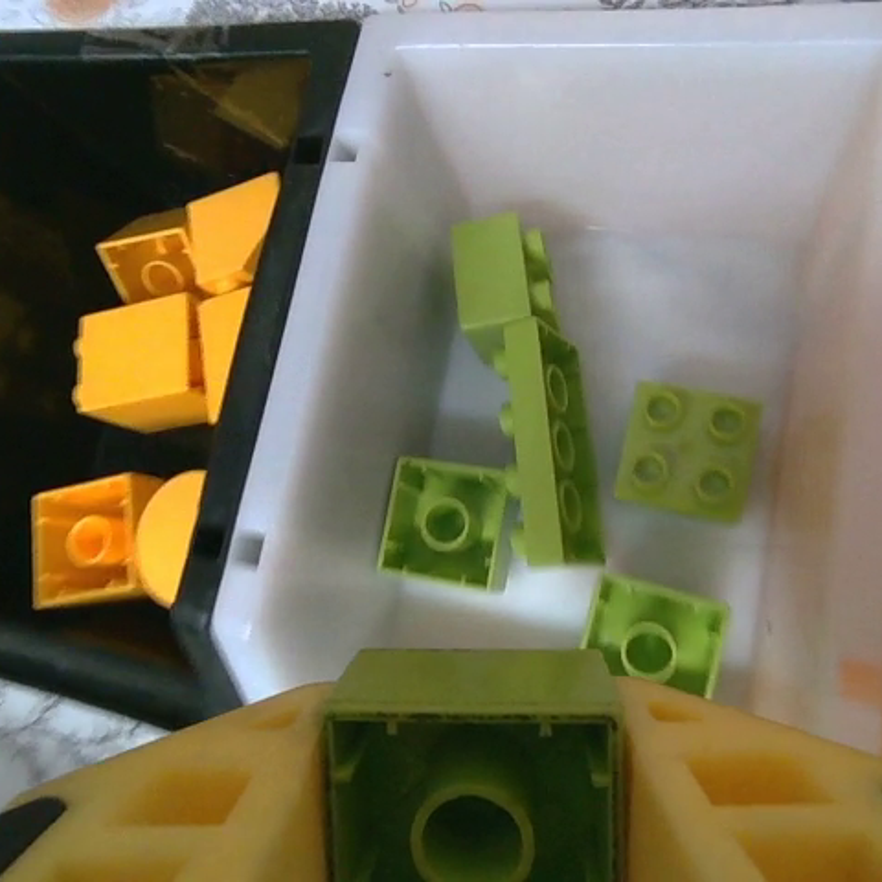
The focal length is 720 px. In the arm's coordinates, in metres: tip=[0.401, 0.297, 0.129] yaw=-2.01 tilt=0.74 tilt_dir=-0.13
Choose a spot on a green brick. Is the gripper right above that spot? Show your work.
Green brick: at (655, 633)
Spot straight below the gripper: (472, 713)
Gap right in the picture ≈ 0.022 m
Gap up in the picture ≈ 0.009 m
Picture right, in the arm's axes = (cos(yaw), sin(yaw)) = (cos(-2.01), sin(-2.01)) = (-0.425, -0.905)
Picture up, in the arm's axes = (-sin(yaw), cos(yaw)) = (0.905, -0.425)
Move = gap right × picture right + gap up × picture up = 0.022 × (-0.425, -0.905) + 0.009 × (0.905, -0.425) = (-0.001, -0.024) m
Target = tip + move = (0.401, 0.297) + (-0.001, -0.024) = (0.400, 0.273) m
Distance to move = √((-0.001)² + (-0.024)²) = 0.024 m
Lined up (within 0.02 m)? 0.024 ≥ 0.02, so no
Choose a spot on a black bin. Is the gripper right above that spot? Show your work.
Black bin: at (79, 133)
Spot straight below the gripper: (472, 713)
Gap right in the picture ≈ -0.134 m
Gap up in the picture ≈ 0.158 m
Picture right, in the arm's axes = (cos(yaw), sin(yaw)) = (cos(-2.01), sin(-2.01)) = (-0.425, -0.905)
Picture up, in the arm's axes = (-sin(yaw), cos(yaw)) = (0.905, -0.425)
Move = gap right × picture right + gap up × picture up = -0.134 × (-0.425, -0.905) + 0.158 × (0.905, -0.425) = (0.200, 0.054) m
Target = tip + move = (0.401, 0.297) + (0.200, 0.054) = (0.601, 0.351) m
Distance to move = √(0.200² + 0.054²) = 0.207 m
Lined up (within 0.02 m)? 0.207 ≥ 0.02, so no
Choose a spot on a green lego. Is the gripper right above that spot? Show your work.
Green lego: at (476, 761)
Spot straight below the gripper: (472, 713)
Gap right in the picture ≈ 0.005 m
Gap up in the picture ≈ -0.003 m
Picture right, in the arm's axes = (cos(yaw), sin(yaw)) = (cos(-2.01), sin(-2.01)) = (-0.425, -0.905)
Picture up, in the arm's axes = (-sin(yaw), cos(yaw)) = (0.905, -0.425)
Move = gap right × picture right + gap up × picture up = 0.005 × (-0.425, -0.905) + (-0.003) × (0.905, -0.425) = (-0.005, -0.003) m
Target = tip + move = (0.401, 0.297) + (-0.005, -0.003) = (0.396, 0.294) m
Distance to move = √((-0.005)² + (-0.003)²) = 0.006 m
Lined up (within 0.02 m)? 0.006 < 0.02, so yes
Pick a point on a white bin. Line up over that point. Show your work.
White bin: at (724, 169)
Spot straight below the gripper: (472, 713)
Gap right in the picture ≈ 0.049 m
Gap up in the picture ≈ 0.119 m
Picture right, in the arm's axes = (cos(yaw), sin(yaw)) = (cos(-2.01), sin(-2.01)) = (-0.425, -0.905)
Picture up, in the arm's axes = (-sin(yaw), cos(yaw)) = (0.905, -0.425)
Move = gap right × picture right + gap up × picture up = 0.049 × (-0.425, -0.905) + 0.119 × (0.905, -0.425) = (0.087, -0.095) m
Target = tip + move = (0.401, 0.297) + (0.087, -0.095) = (0.488, 0.202) m
Distance to move = √(0.087² + (-0.095)²) = 0.129 m
Lined up before moving (within 0.02 m)? 0.129 ≥ 0.02, so no
